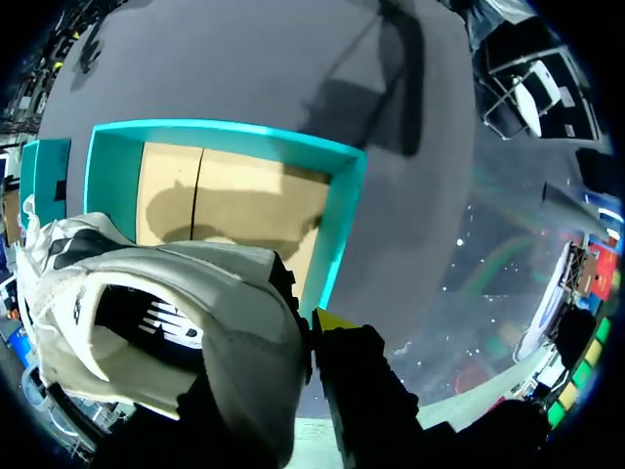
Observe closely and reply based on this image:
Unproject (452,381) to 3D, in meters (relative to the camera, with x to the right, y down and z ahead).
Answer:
(0.573, 0.575, 0.488)

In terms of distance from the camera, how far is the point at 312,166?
11.19 inches

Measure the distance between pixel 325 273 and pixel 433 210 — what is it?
0.260 meters

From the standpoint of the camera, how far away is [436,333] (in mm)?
406

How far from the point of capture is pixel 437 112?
0.286 metres

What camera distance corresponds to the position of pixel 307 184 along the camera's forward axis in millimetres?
310

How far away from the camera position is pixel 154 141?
0.850ft

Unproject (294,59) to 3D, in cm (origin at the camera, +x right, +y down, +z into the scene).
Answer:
(-1.9, -30.0, 26.1)

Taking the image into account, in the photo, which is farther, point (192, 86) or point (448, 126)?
point (448, 126)

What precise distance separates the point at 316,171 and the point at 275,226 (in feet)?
0.348

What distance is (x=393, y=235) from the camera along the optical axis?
33.9 cm

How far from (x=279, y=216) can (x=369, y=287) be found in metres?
0.207

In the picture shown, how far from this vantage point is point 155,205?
307mm

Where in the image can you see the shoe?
(165,322)

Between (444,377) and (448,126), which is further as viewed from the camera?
(444,377)

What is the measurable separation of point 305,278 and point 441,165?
0.329 m

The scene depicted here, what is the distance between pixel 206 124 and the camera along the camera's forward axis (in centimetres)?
16.2

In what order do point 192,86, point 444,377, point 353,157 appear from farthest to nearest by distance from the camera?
point 444,377
point 192,86
point 353,157
